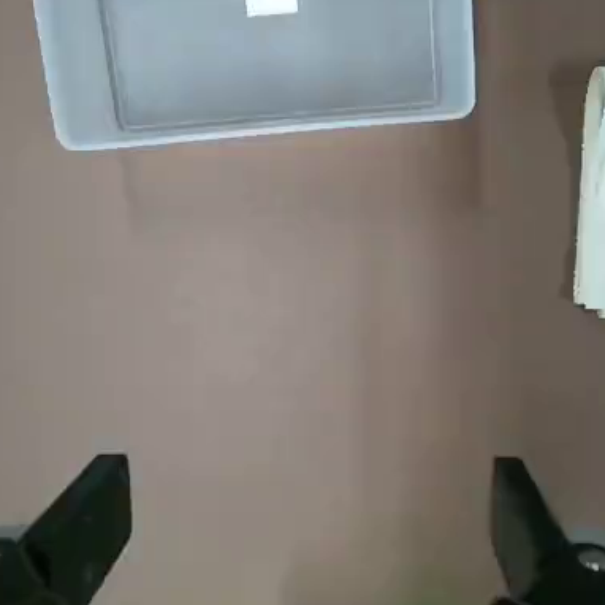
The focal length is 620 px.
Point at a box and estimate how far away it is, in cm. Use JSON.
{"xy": [62, 54], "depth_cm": 48.7}
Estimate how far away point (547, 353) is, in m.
0.608
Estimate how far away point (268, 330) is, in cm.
60.5
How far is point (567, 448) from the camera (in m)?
0.627
